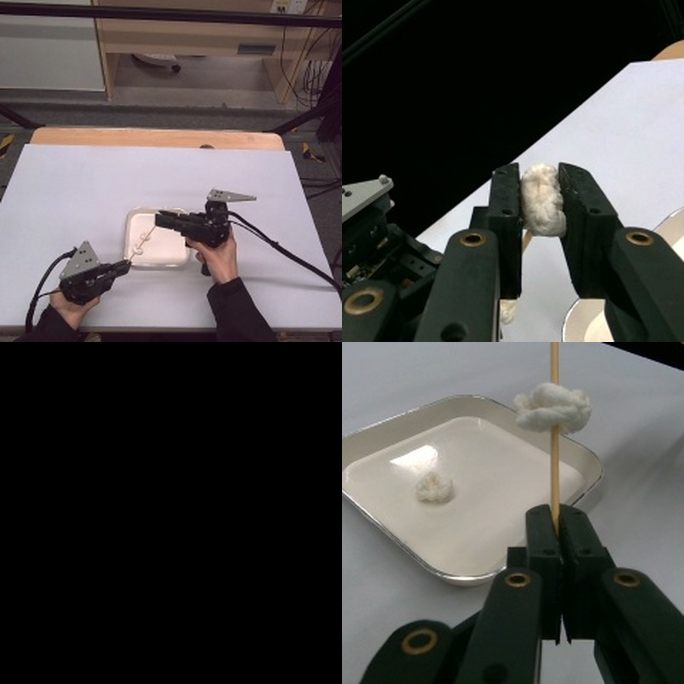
[request] So how far away from us is point 348,463 in this picture?
[A] 0.12 meters [B] 0.22 meters
[reply] [B] 0.22 meters
[request] So how far away from us is point 570,646 in this picture?
[A] 0.23 meters [B] 0.15 meters
[reply] [B] 0.15 meters
[request] So how far away from us is point 592,572 in this picture?
[A] 0.05 meters [B] 0.08 meters
[reply] [B] 0.08 meters
[request] So how far away from us is point 567,473 in this picture?
[A] 0.08 meters [B] 0.24 meters [C] 0.14 meters [D] 0.41 meters
[reply] [B] 0.24 meters
[request] So how far away from us is point 532,418 in this picture?
[A] 0.27 meters [B] 0.06 meters [C] 0.13 meters
[reply] [C] 0.13 meters
[request] So how far away from us is point 376,586 in this picture?
[A] 0.34 meters [B] 0.16 meters [C] 0.07 meters
[reply] [B] 0.16 meters
